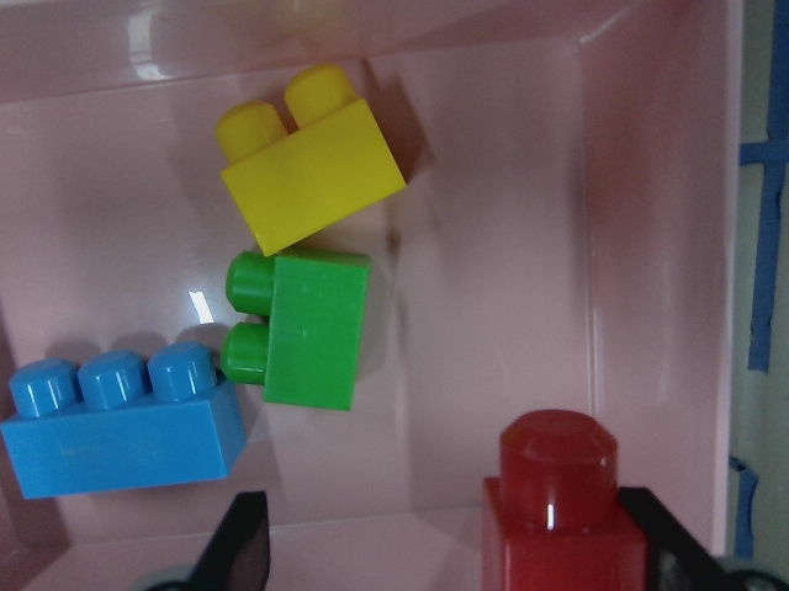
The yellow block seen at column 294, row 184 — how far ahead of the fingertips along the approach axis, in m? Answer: ~0.067 meters
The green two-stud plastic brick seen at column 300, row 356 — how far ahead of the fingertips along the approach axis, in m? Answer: ~0.075 meters
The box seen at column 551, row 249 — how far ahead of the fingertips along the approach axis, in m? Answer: ~0.104 meters
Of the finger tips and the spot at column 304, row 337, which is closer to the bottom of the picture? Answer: The finger tips
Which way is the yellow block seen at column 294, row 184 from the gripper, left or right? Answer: Left
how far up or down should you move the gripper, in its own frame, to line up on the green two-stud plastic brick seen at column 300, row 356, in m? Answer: Up: 0.026 meters
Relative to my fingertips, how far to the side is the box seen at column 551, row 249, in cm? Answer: Right: 5.6 centimeters
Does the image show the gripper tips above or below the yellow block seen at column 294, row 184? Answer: Below
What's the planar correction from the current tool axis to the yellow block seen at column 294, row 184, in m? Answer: Left: 0.052 meters, up: 0.094 meters
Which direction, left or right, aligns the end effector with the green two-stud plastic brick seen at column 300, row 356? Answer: Left
